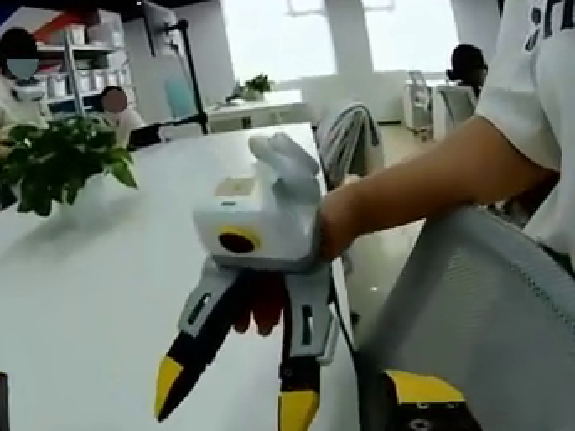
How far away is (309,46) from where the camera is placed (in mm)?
5344

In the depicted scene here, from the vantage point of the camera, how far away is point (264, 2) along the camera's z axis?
5.115 meters

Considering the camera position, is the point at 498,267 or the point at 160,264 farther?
the point at 160,264

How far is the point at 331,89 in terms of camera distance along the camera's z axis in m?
5.565

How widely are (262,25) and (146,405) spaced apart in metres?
5.931

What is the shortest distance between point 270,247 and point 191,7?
6187 mm

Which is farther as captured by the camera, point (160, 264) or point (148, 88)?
point (148, 88)

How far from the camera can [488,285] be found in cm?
24.0

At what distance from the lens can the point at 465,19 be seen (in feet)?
16.682

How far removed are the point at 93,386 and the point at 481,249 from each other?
0.415 metres

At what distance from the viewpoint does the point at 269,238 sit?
0.212 metres

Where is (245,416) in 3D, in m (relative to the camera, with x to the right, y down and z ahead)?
(-0.031, 0.192, 0.298)

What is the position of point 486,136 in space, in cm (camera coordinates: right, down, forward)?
(18.3, -6.8, 27.7)

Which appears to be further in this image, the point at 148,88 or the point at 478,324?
the point at 148,88

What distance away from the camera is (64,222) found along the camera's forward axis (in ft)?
2.794

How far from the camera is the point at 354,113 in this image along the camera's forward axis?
44.37 inches

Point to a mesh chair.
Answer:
(515, 344)

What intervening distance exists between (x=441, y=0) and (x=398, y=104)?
2181mm
